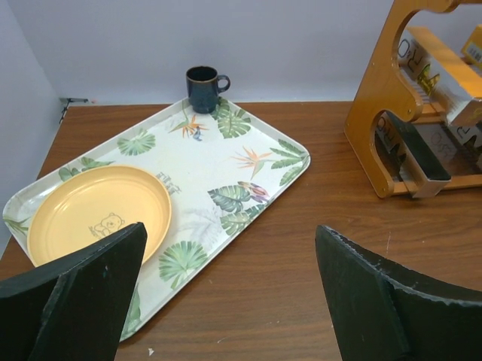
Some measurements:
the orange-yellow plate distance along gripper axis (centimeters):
18.5
